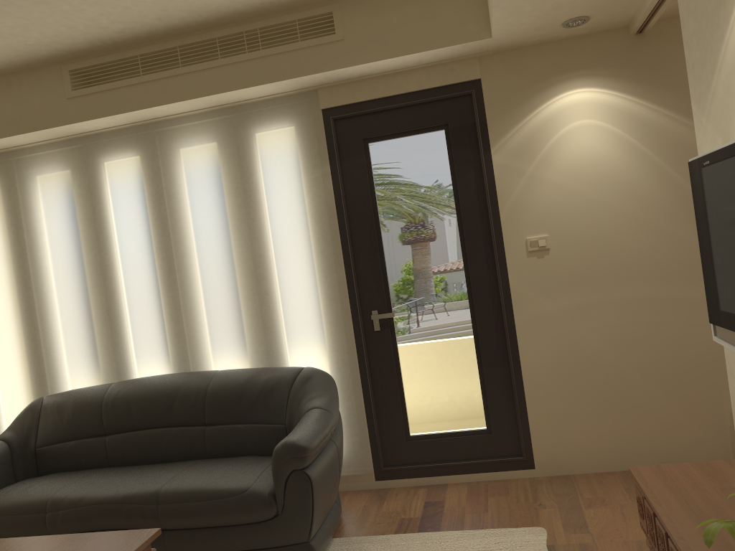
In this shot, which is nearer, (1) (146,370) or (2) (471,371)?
(2) (471,371)

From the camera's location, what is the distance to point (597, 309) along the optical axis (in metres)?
3.80

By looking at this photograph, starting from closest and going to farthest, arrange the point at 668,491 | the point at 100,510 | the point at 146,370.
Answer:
the point at 668,491, the point at 100,510, the point at 146,370

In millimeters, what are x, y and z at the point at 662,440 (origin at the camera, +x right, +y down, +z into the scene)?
(1746, 980, 3771)

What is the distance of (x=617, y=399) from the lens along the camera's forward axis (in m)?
3.81

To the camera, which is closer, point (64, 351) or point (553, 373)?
point (553, 373)

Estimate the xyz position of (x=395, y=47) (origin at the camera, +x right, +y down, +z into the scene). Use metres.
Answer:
(0.16, -1.31, 3.66)

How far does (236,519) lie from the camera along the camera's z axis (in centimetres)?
315

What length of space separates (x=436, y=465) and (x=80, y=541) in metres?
2.14

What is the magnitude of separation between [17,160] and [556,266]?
3730 mm

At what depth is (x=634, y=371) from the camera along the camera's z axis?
378 cm

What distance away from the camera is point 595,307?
12.5 feet

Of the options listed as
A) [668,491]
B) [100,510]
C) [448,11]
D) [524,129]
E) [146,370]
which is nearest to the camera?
[668,491]

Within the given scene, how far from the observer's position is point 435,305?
4.04m

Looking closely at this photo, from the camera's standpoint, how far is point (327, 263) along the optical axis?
409 centimetres

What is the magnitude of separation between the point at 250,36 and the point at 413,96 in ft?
3.43

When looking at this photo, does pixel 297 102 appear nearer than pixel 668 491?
No

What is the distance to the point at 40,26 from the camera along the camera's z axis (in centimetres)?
350

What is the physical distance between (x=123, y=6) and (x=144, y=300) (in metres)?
1.88

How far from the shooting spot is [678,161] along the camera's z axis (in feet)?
12.1

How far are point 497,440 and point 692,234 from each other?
1682mm

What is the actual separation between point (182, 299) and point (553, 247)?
95.7 inches

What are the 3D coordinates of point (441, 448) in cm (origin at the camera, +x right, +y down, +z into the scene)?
(47, 110, 404)
